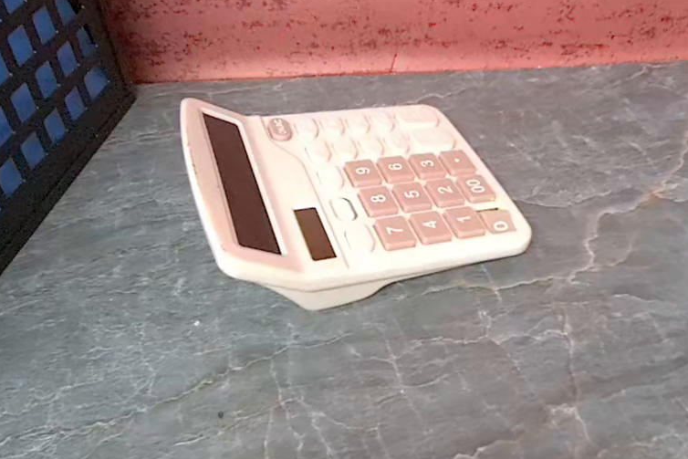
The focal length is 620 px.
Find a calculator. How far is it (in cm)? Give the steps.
Position in the image: (349, 201)
Opposite edges: (195, 202), (520, 211)
Apparent size = sqrt((520 - 195)**2 + (211 - 202)**2) = 325 px
Actual size ~ 14.9 cm
Depth = focal length * actual size / apparent size = 620 * 14.9 / 325 = 28.4 cm
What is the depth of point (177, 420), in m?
0.23
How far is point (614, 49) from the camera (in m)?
0.44
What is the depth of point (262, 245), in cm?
24.5
